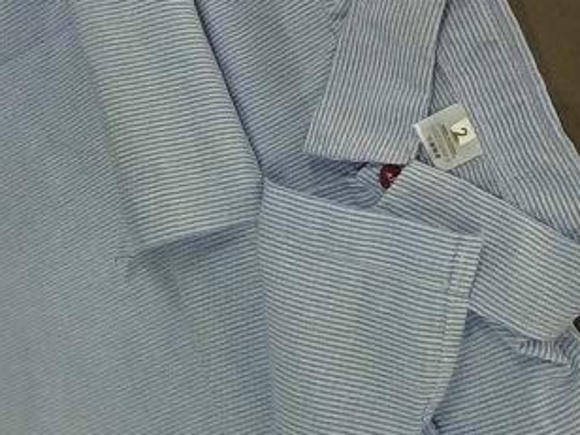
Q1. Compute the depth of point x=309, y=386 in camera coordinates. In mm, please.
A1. 384 mm

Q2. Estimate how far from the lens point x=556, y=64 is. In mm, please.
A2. 362 mm

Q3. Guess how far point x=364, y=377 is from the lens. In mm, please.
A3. 375 mm

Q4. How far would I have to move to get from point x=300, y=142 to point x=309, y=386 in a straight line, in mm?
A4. 113 mm

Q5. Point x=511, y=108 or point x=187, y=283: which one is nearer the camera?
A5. Point x=511, y=108

